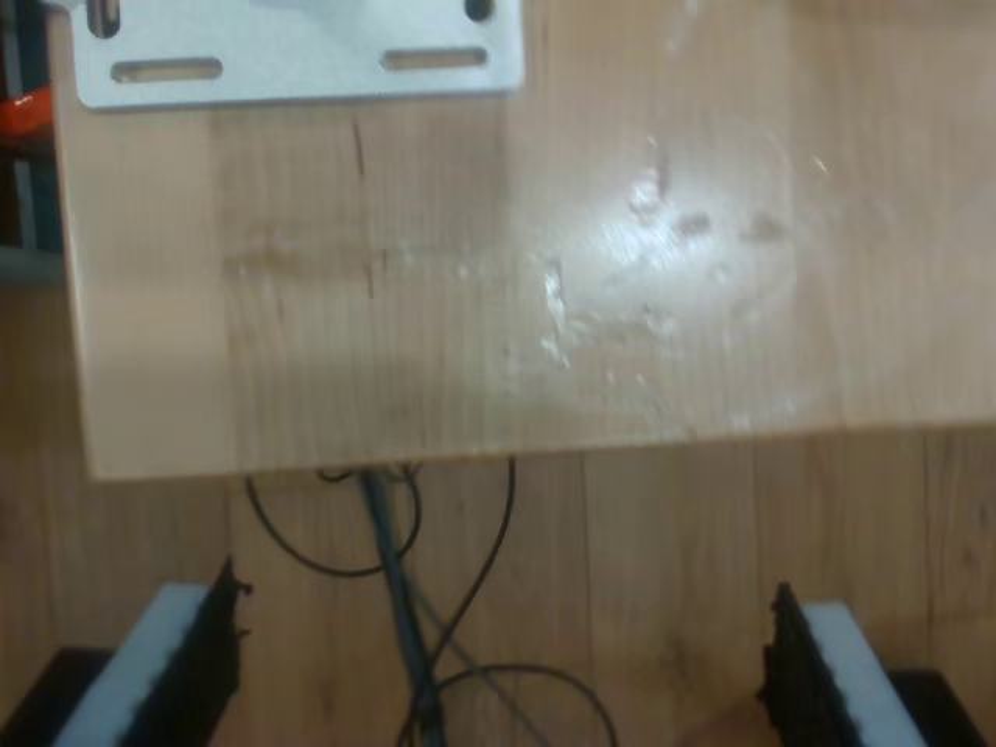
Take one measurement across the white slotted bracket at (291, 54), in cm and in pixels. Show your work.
Physical span ≈ 12.5 cm
Edges: (73, 54), (523, 54)
Span in the image = 523 - 73 = 450 px
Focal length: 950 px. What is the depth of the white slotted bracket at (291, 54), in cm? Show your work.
Distance from the camera = focal length · physical span / span in the image = 950 · 12.5 / 450 = 26.4 cm
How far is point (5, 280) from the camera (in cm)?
102.6
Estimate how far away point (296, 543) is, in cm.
113.0
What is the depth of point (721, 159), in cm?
29.1
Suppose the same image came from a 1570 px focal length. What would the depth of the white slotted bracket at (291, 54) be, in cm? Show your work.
Distance from the camera = focal length · physical span / span in the image = 1570 · 12.5 / 450 = 43.6 cm
